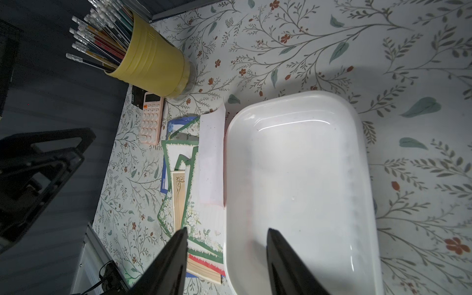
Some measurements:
In which direction and by how much should the end effector translate sideways to align with the stationery paper at column 212, row 121 in centimetres?
=> Left 3.2 cm.
What's the remaining forward stroke to the stationery paper at column 212, row 121 in centimetres?
=> 21.6 cm.
